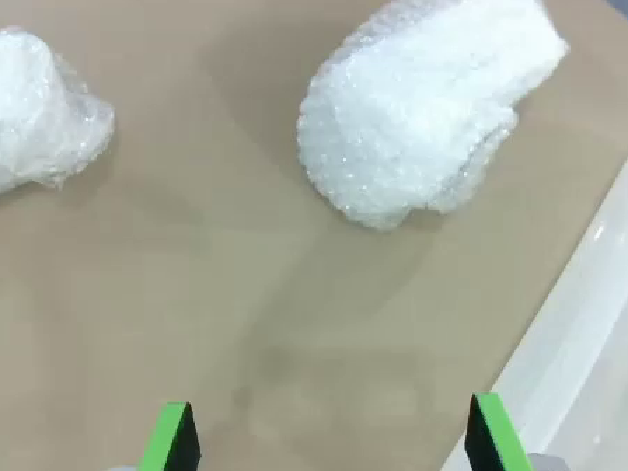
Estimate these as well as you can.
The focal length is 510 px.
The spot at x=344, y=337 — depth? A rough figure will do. 10 in
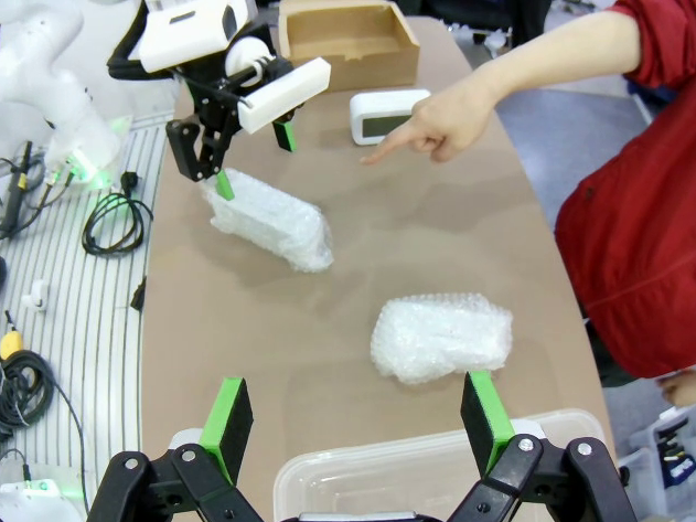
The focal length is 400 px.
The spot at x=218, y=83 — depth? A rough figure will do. 11 in
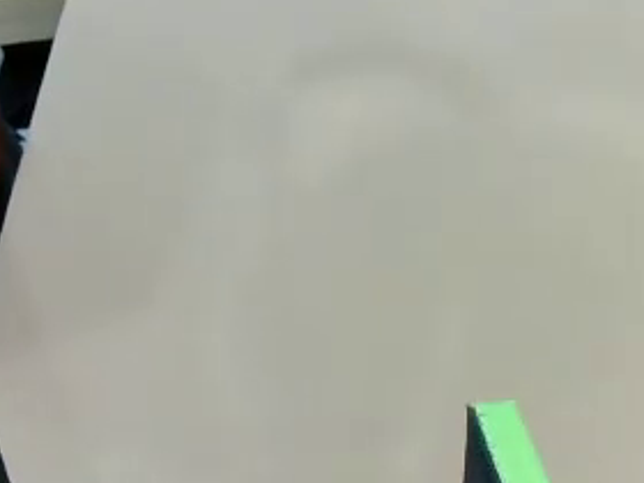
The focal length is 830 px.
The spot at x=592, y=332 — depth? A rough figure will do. 19 in
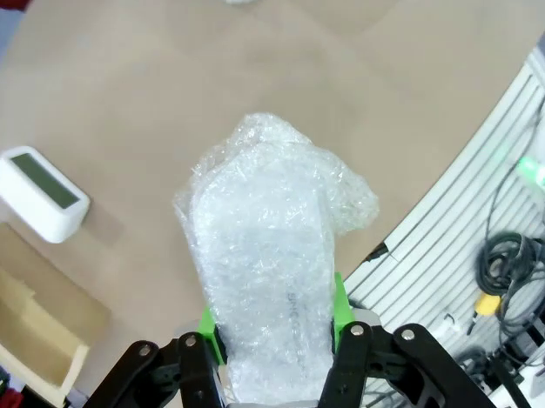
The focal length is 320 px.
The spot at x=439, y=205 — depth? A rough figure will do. 20 in
